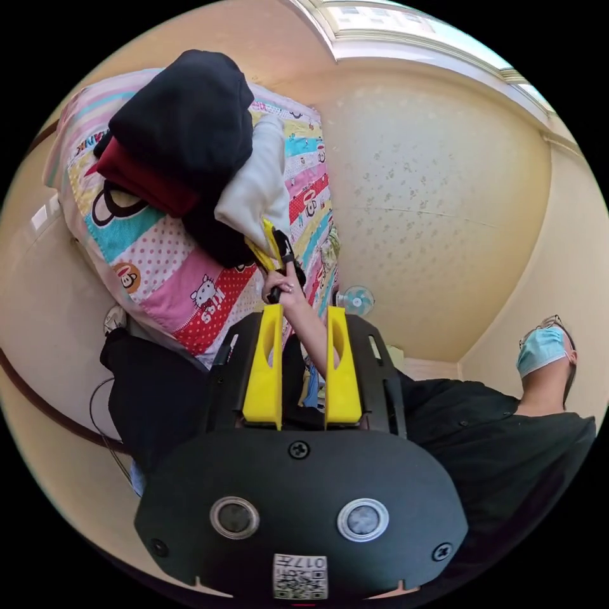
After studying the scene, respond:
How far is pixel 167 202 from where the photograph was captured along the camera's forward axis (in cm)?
24.6

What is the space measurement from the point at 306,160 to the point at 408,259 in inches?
60.88

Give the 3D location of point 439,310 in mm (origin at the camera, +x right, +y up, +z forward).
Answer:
(1920, 21, 2205)

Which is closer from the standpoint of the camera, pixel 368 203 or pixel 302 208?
pixel 302 208

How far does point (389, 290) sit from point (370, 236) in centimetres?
79.1

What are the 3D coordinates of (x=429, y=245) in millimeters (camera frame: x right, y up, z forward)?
(1352, 740, 1659)

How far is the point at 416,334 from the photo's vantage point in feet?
8.747

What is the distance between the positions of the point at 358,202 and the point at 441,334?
2466 millimetres

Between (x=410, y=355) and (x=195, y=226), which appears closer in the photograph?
(x=195, y=226)

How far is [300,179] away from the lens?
937mm

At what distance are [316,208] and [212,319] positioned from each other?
1.187m

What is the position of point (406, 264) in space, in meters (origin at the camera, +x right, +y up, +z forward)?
(1.171, 0.567, 1.900)

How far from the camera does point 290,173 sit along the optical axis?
0.809 m

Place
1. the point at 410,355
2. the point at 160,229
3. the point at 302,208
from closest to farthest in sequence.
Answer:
the point at 160,229, the point at 302,208, the point at 410,355

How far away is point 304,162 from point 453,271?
204.3cm

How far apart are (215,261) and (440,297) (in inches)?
103.11

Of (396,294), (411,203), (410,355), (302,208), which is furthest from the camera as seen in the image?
(410,355)

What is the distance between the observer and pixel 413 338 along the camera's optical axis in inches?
107.97

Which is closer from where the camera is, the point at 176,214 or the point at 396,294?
the point at 176,214

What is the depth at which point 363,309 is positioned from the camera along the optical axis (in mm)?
2127

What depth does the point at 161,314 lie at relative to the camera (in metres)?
0.348

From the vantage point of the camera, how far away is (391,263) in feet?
6.415

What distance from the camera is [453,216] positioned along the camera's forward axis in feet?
4.373
